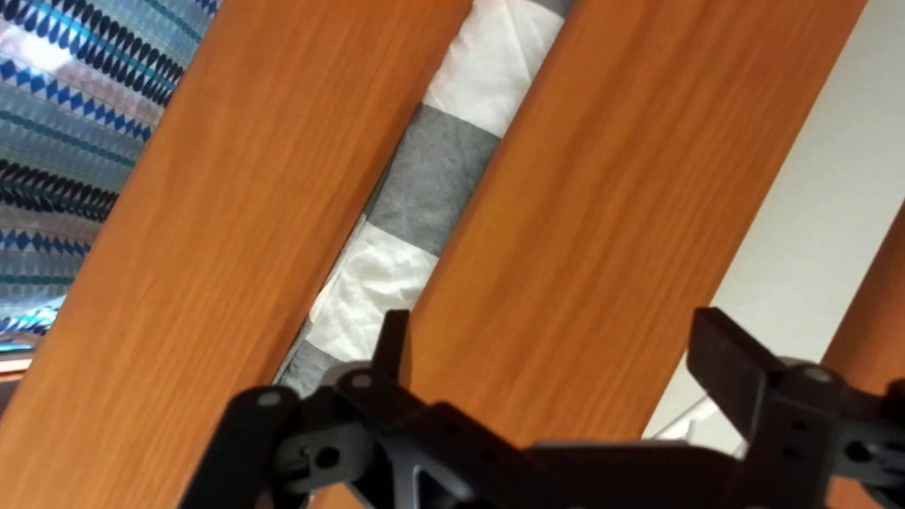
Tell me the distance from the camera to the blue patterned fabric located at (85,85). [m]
0.966 metres.

